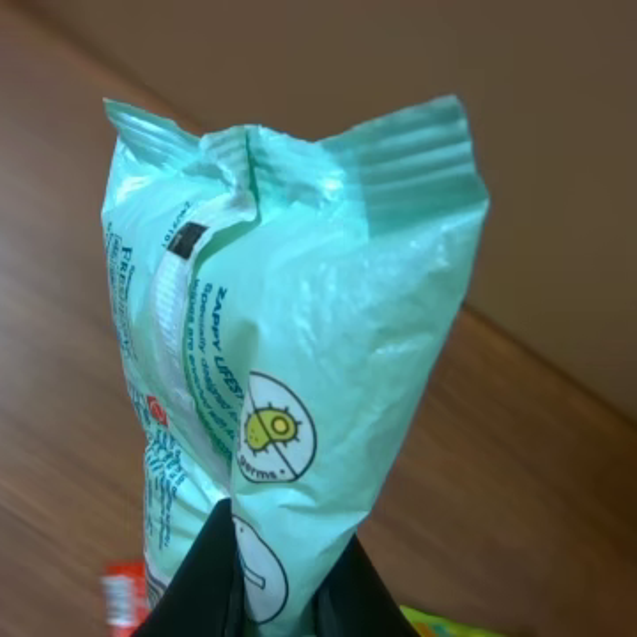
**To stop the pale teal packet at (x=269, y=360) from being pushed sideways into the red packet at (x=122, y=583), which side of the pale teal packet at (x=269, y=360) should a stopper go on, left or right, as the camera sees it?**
Left

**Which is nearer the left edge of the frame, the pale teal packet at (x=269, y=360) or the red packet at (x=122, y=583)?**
The red packet

